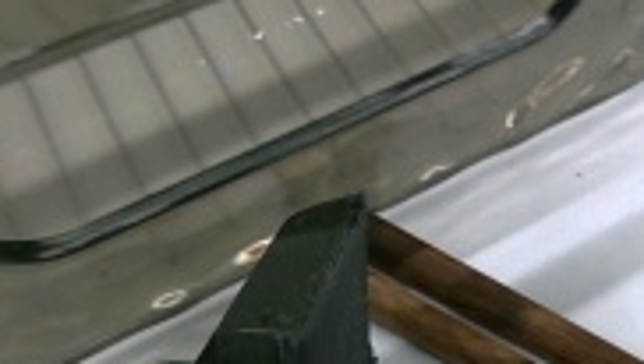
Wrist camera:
From where the picture was taken, the spot at (429, 351) is about five inches away.
Measured point to point, the spot at (143, 107) and the spot at (504, 90) are two inches apart.
A straight line from the spot at (83, 341) to the spot at (83, 132) would be two inches long.
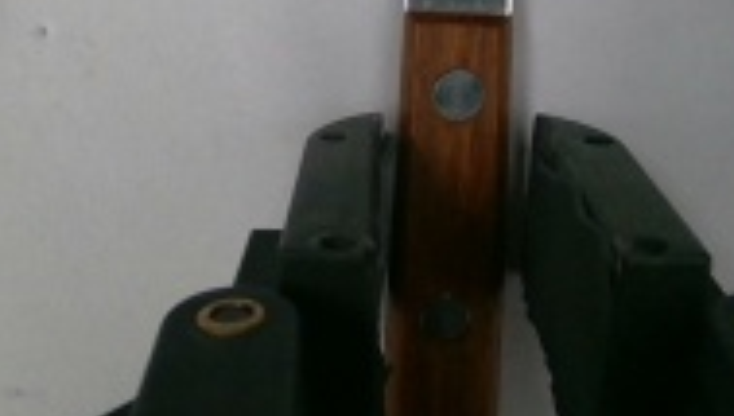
From where the picture was taken, the spot at (600, 21) is about four inches away.
Measured point to point, the spot at (662, 5) and the spot at (153, 305) are three inches apart.
A straight line from the spot at (60, 188) to the spot at (600, 21) would be three inches long.
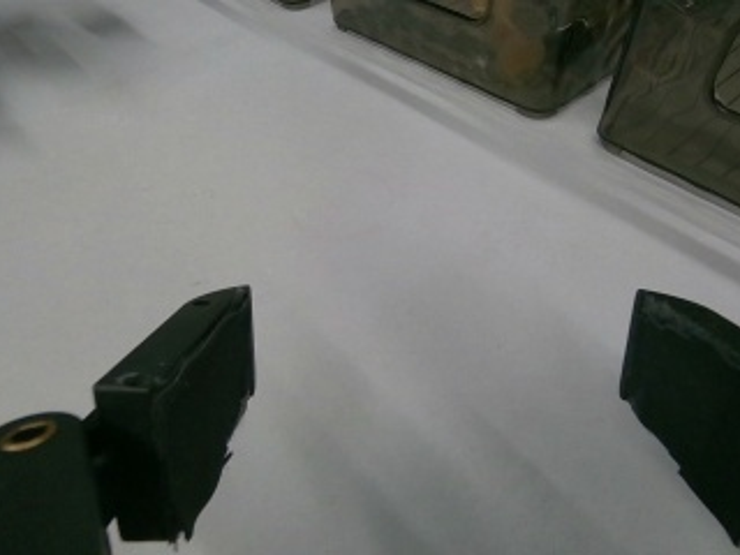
From where the picture was taken, the spot at (315, 237) is about seven inches away.
Measured point to point, the spot at (417, 169) and the spot at (731, 75) are six inches apart.
A straight line from the spot at (516, 239) to the spot at (315, 237) would be three inches long.
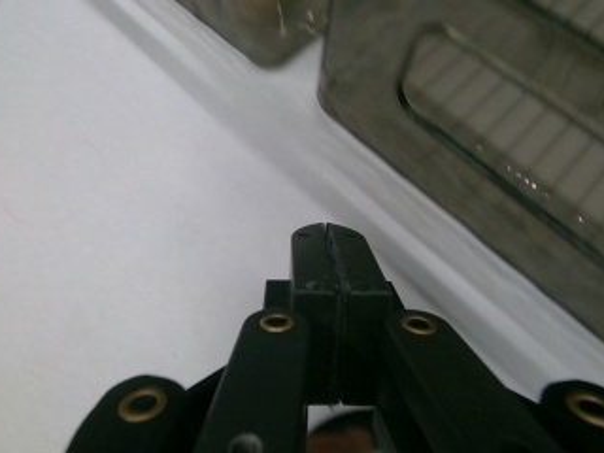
From where the picture was taken, the spot at (274, 33) is about six inches away.
Measured point to point, the spot at (410, 36) and the spot at (563, 253) are three inches apart.
A straight line from the spot at (274, 33) to the spot at (572, 427) would be six inches long.
